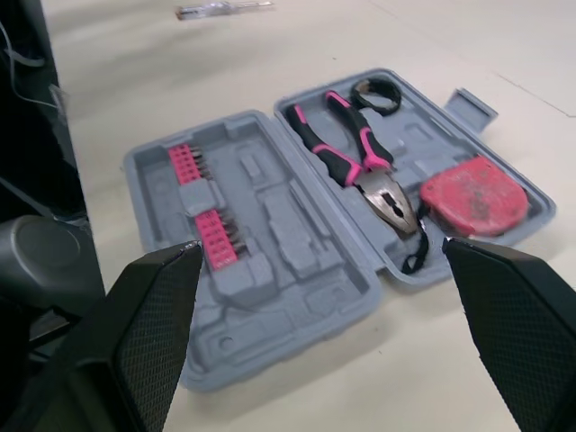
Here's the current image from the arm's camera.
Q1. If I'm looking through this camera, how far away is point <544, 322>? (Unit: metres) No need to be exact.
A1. 0.06 m.

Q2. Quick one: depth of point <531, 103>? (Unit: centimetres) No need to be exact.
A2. 33 cm.

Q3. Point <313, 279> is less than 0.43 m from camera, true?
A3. Yes.

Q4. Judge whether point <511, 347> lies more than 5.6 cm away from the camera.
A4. Yes.

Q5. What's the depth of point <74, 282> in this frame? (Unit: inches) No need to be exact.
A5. 14 in.

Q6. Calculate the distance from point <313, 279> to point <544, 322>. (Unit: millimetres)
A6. 153 mm.

